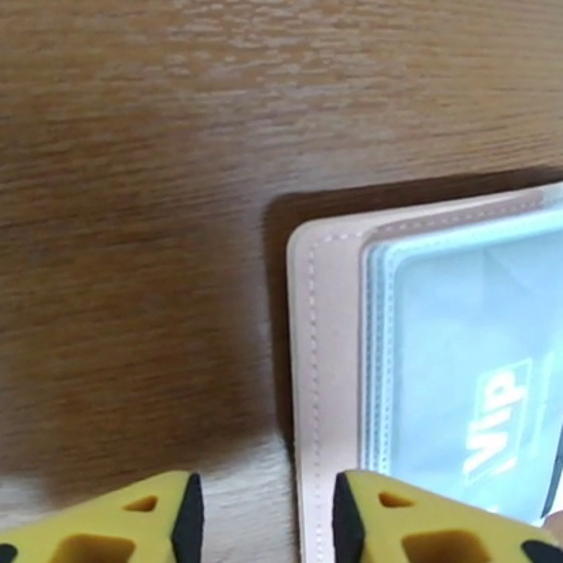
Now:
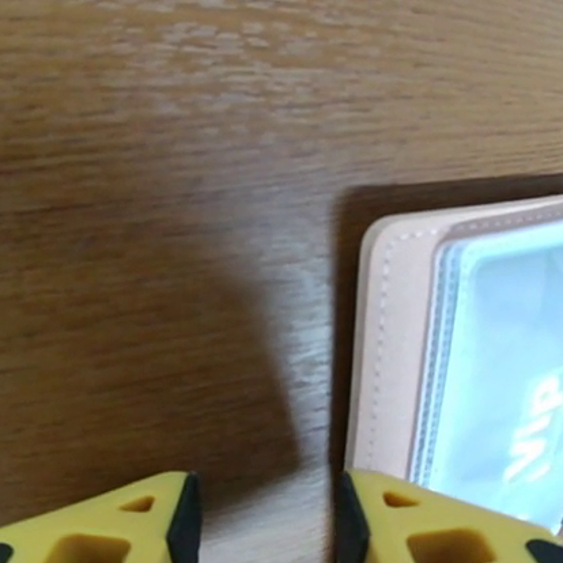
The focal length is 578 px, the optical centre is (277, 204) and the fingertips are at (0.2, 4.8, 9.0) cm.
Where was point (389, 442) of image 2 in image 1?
[334, 430]
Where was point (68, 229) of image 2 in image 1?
[26, 241]
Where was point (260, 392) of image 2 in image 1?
[207, 382]
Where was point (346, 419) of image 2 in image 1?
[290, 408]
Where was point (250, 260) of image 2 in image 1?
[185, 264]
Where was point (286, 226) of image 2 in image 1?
[217, 233]
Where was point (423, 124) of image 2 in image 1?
[350, 132]
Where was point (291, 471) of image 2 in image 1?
[245, 455]
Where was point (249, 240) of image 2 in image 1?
[183, 246]
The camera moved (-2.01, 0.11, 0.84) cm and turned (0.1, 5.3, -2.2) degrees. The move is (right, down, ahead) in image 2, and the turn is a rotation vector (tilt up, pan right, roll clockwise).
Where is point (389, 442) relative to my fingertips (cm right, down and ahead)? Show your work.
In image 1: (334, 430)
Lens distortion: small
Without the rotation = (334, 430) rotated by (-0.1, -5.3, 2.2) degrees = (272, 431)
Disparity in x = 272 − 389 = -117 px
Pixels from centre = 272 − 277 = -5 px
Depth = (focal length × move right − pixels from centre × move ahead) / disparity = (578 × (-2.01) − (-5) × 0.84) / (-117) = (-1161.78 − (-4.2)) / (-117) = -1157.58 / (-117) = 9.9 cm
Right of the camera ≈ 2.1 cm
Down from the camera ≈ 4.4 cm
From the fingertips = (right, down, depth) − fingertips = (2.1, 4.4, 9.9) − (0.2, 4.8, 9.0) = (1.9, -0.4, 0.9) cm
If I closed now, would that point be between the fingertips? maybe
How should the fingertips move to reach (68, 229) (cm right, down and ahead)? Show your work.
In image 1: (26, 241)
Lens distortion: too large to triangulate
Depth ≈ 7.4 cm
Right of the camera = (x − centre x) × depth / focal length = (68 − 277) × 7.4 / 578 = -2.7 cm
Down from the camera = (y − centre y) × depth / focal length = (229 − 204) × 7.4 / 578 = 0.3 cm
From the fingertips = (right, down, depth) − fingertips = (-2.7, 0.3, 7.4) − (0.2, 4.8, 9.0) = (-2.9, -4.5, -1.6) cm
If I closed now, would that point be between the fingertips? no
